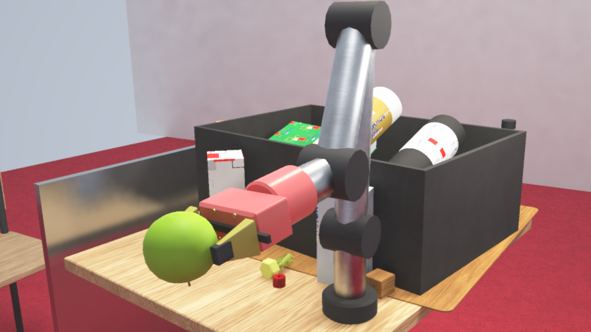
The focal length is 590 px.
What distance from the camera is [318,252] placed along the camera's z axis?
3.390 feet

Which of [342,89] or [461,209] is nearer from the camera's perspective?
[342,89]

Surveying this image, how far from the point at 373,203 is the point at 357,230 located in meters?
0.158

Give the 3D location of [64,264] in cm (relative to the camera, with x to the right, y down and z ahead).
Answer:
(-46.6, 19.9, 118.5)

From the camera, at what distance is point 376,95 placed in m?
1.294

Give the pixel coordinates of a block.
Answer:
(381, 282)

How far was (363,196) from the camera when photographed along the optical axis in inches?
34.74

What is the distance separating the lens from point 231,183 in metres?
1.155

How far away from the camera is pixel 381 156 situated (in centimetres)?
147.3

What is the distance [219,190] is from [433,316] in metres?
1.715

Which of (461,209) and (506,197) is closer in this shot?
(461,209)

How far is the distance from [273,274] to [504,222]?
19.72 inches

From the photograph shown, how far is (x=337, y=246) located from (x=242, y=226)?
330mm

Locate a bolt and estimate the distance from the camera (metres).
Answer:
(274, 266), 1.062 metres

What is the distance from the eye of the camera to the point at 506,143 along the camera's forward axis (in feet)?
3.785

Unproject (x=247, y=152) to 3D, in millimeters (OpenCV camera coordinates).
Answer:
(-101, -28, 1226)

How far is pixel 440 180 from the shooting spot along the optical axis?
0.980 meters

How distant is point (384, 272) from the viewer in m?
1.005
